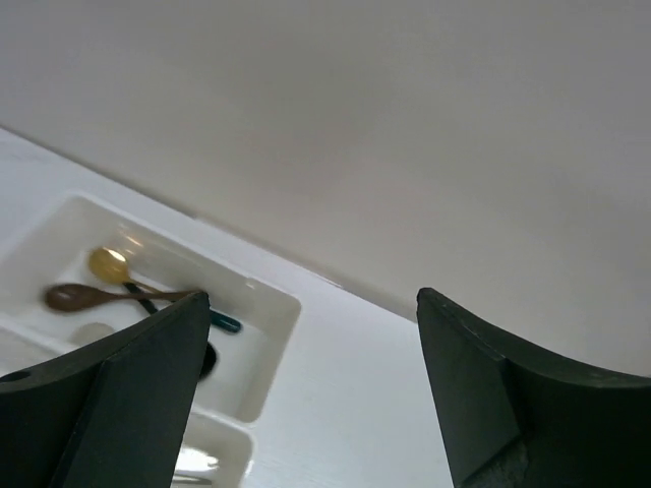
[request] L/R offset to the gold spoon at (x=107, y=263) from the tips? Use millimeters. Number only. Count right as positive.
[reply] -231
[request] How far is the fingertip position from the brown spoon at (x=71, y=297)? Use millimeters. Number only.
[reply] 372
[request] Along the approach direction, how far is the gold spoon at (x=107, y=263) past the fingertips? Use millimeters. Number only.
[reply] 182
